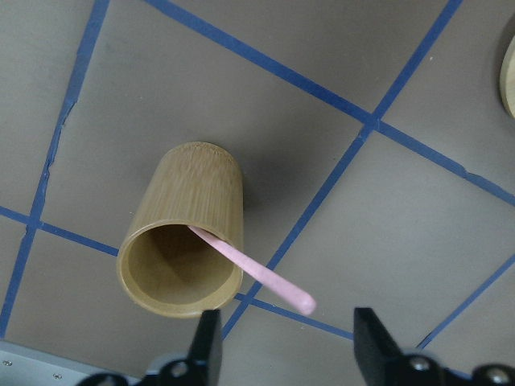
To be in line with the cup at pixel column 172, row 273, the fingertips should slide 8.0 centimeters left.
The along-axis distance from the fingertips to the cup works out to 12.9 centimeters.
